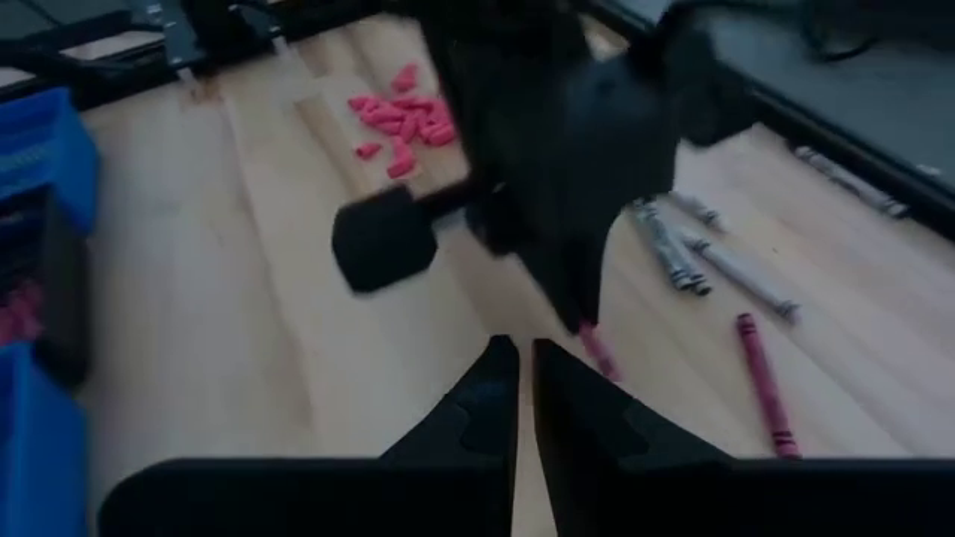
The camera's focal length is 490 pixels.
Query: Question for the scene: gripper goes 20cm ahead in its facing direction — is the maroon crayon seen at (767, 390) still beyond it?
Result: No
Query: Question for the scene: gripper goes 9cm ahead in its facing direction — is the grey crayon seen at (721, 258) still beyond it?
Result: Yes
Query: From the wrist camera, does the maroon crayon seen at (767, 390) show up left or right of the gripper?
Result: right
Query: quick check: the grey crayon seen at (721, 258) left or right of the tool tip
Result: right
